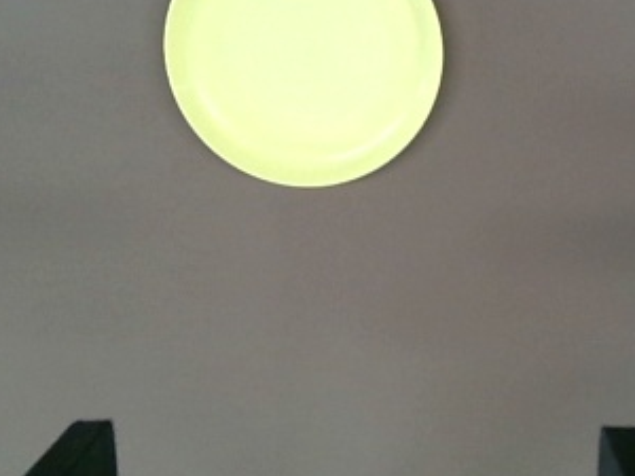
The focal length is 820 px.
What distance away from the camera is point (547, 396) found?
634 mm

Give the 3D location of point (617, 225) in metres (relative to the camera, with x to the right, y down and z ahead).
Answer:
(0.217, -0.009, 0.575)

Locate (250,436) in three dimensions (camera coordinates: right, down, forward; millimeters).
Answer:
(-50, 155, 677)

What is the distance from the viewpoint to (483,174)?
57.2cm

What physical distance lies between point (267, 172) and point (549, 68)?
20.8 cm

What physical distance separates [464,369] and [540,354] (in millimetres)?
59

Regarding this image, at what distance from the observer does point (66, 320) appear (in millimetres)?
655

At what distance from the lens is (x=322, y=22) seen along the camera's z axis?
1.777ft

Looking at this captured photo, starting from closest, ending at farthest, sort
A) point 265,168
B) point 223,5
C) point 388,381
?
point 223,5 → point 265,168 → point 388,381

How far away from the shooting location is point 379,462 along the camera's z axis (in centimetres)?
67.4

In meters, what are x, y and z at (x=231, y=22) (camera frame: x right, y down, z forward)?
(-0.057, -0.145, 0.548)

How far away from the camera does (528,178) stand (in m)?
0.569

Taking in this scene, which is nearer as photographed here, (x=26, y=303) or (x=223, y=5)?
(x=223, y=5)

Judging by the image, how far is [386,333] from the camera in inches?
24.75

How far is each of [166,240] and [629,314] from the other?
0.348 m

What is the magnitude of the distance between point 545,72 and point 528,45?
0.023 meters

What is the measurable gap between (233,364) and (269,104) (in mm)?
209

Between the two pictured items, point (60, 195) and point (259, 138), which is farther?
point (60, 195)

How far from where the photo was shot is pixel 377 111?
1.836 feet

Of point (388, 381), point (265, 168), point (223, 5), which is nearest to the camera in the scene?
point (223, 5)

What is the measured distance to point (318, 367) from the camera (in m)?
0.646

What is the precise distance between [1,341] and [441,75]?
0.392 metres

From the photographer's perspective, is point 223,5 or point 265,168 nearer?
point 223,5
